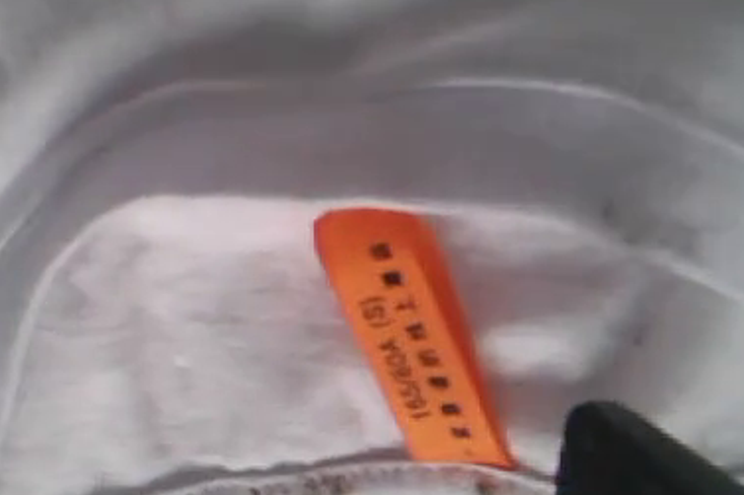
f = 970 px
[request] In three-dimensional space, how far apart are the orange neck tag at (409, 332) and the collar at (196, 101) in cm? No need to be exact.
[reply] 5 centimeters
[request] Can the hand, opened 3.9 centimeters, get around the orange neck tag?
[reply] yes
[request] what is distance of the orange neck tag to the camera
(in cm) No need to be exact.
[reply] 15 centimeters
